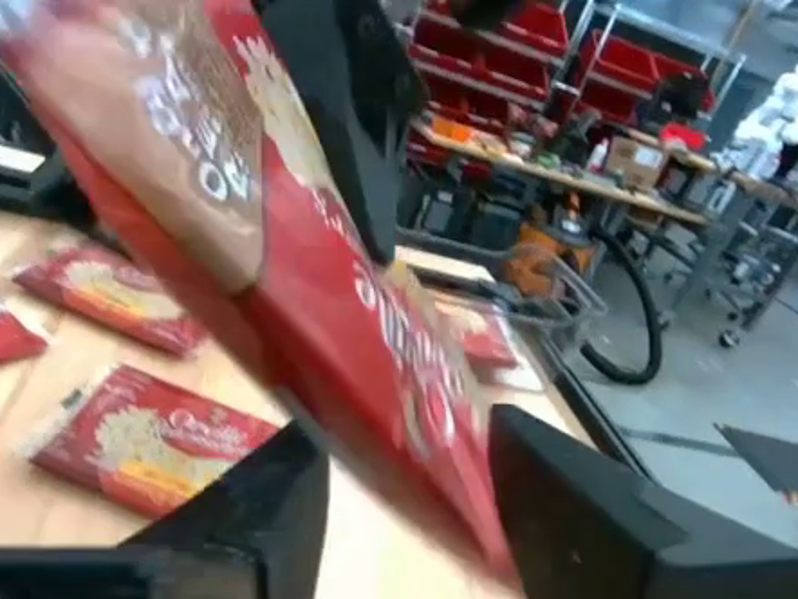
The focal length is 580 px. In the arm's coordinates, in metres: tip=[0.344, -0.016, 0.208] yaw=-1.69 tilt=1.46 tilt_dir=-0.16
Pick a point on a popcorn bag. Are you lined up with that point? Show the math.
Popcorn bag: at (154, 78)
Spot straight below the gripper: below the picture
Error right in the picture ≈ -0.053 m
Error up in the picture ≈ -0.003 m
Picture right, in the arm's axes = (cos(yaw), sin(yaw)) = (cos(-1.69), sin(-1.69)) = (-0.119, -0.993)
Picture up, in the arm's axes = (-sin(yaw), cos(yaw)) = (0.993, -0.119)
Move = error right * picture right + error up * picture up = -0.053 * (-0.119, -0.993) + (-0.003) * (0.993, -0.119) = (0.003, 0.053) m
Target = tip + move = (0.344, -0.016) + (0.003, 0.053) = (0.347, 0.037) m
Distance to move = sqrt(0.003^2 + 0.053^2) = 0.053 m
Lined up (within 0.02 m)? 0.053 >= 0.02, so no
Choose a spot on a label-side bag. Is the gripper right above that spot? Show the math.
Label-side bag: at (138, 439)
Spot straight below the gripper: below the picture
Error right in the picture ≈ -0.092 m
Error up in the picture ≈ 0.205 m
Picture right, in the arm's axes = (cos(yaw), sin(yaw)) = (cos(-1.69), sin(-1.69)) = (-0.119, -0.993)
Picture up, in the arm's axes = (-sin(yaw), cos(yaw)) = (0.993, -0.119)
Move = error right * picture right + error up * picture up = -0.092 * (-0.119, -0.993) + 0.205 * (0.993, -0.119) = (0.215, 0.067) m
Target = tip + move = (0.344, -0.016) + (0.215, 0.067) = (0.559, 0.051) m
Distance to move = sqrt(0.215^2 + 0.067^2) = 0.225 m
Lined up (within 0.02 m)? 0.225 >= 0.02, so no
